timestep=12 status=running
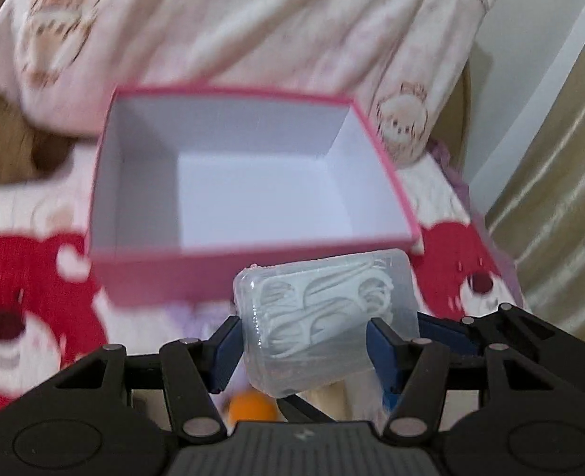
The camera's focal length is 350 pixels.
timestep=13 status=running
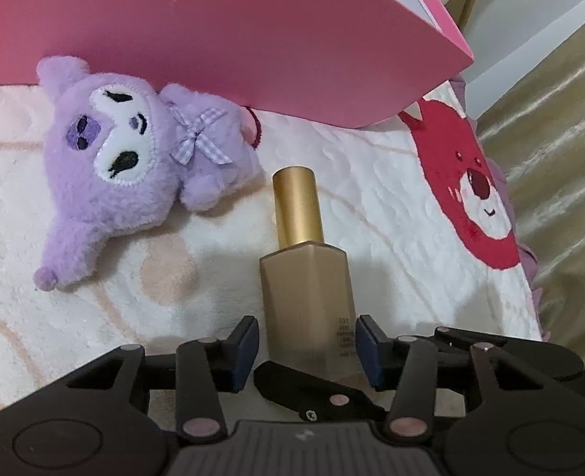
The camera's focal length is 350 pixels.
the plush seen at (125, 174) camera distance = 0.12 m
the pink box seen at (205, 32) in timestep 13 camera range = 0.14 m
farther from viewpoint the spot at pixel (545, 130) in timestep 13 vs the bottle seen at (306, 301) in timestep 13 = the spot at pixel (545, 130) in timestep 13
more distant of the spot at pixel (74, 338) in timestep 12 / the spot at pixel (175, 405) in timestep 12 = the spot at pixel (74, 338) in timestep 12
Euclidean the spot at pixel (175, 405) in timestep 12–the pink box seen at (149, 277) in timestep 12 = 0.20 m
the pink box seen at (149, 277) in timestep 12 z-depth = 0.25 m
